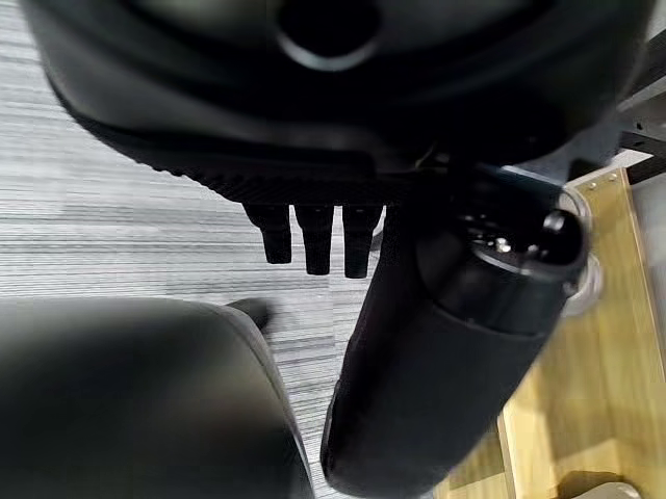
Tell me the distance from the viewpoint to the spot at column 88, row 386. Measure in centimetres. Round it.
Answer:
9
From the spot at column 129, row 201, how far is the spot at column 99, row 408, in centimetres? Round it.
Answer:
55
Can you tell how far the spot at column 129, row 201 is from the camera, in centimetres? Round it.
Answer:
52
How far away does the spot at column 99, row 408 sit from the point where this was shot, in centimetres? Round it.
Answer:
8
Can you tell if the spot at column 65, row 235 is more than 30 cm away from the camera? (Y/N)
Answer:
Y.
Looking at this photo, what's the depth of the spot at column 608, row 137, in centimetres? Round it.
Answer:
6
Who's closer to the camera, the spot at column 286, row 233 or the spot at column 382, row 316?
Answer:
spot at column 382, row 316
